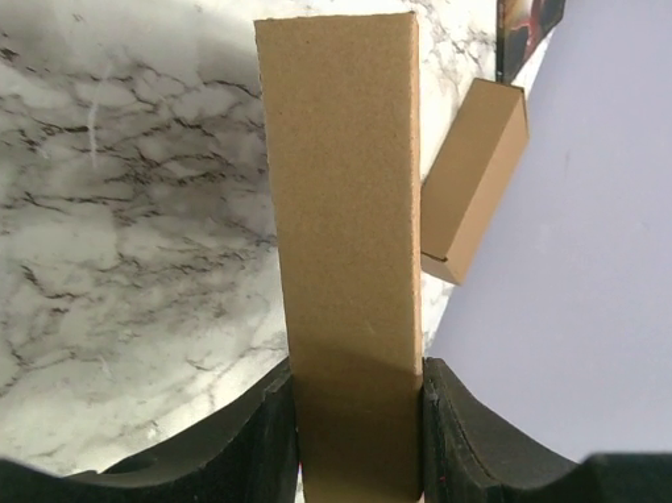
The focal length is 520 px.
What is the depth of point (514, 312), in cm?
73.3
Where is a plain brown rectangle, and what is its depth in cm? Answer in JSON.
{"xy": [339, 74], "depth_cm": 9.7}
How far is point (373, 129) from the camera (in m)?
0.100
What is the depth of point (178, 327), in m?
0.276
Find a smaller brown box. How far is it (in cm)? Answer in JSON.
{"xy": [465, 183], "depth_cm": 47.7}
